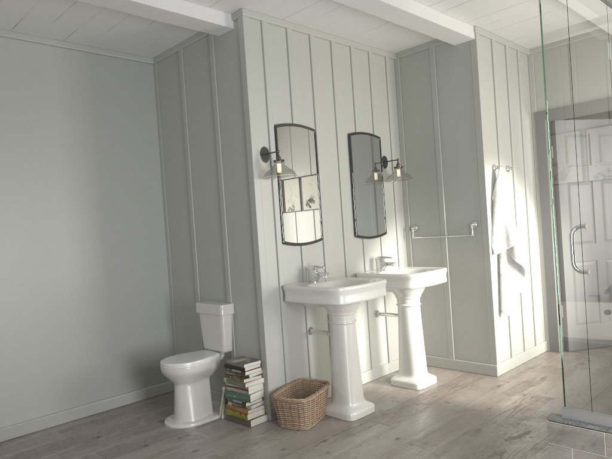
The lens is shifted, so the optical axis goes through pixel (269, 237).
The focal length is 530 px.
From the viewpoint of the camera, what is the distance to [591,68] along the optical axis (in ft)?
6.47

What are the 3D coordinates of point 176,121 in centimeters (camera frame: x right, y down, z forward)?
(-74, -93, 421)

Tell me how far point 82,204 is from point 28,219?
402 millimetres

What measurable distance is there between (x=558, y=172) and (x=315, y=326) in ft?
7.20

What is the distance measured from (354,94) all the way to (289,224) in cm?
133

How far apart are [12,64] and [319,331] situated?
284 centimetres

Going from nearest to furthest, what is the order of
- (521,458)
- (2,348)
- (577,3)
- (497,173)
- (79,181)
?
(577,3)
(521,458)
(2,348)
(79,181)
(497,173)

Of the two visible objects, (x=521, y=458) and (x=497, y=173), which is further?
(x=497, y=173)

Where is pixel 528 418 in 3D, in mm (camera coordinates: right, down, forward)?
(1628, 1132, 3315)

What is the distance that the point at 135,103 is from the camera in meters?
4.29

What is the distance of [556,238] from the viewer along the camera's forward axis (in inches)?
82.6

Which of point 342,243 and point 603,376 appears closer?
point 603,376

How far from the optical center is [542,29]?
6.86ft

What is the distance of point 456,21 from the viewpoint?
3983mm

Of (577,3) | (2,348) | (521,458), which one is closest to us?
(577,3)

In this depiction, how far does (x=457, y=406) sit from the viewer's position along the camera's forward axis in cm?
361

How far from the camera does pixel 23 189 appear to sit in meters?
3.68

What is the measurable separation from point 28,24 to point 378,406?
3.55 metres

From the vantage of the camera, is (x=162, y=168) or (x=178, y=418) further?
(x=162, y=168)

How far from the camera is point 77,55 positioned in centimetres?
398

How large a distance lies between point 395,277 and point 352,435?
4.00 feet

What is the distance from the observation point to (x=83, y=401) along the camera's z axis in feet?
12.8

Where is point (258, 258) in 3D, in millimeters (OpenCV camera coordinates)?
(-71, 140, 3561)
